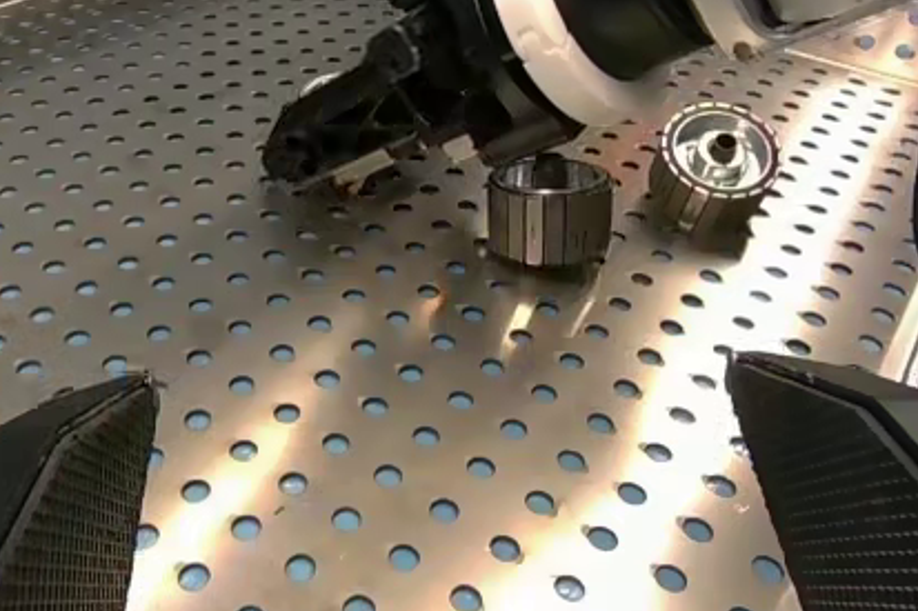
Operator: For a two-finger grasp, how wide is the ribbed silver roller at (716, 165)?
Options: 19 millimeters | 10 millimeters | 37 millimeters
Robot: 37 millimeters
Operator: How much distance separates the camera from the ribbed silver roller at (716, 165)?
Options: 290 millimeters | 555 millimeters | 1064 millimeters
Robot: 290 millimeters
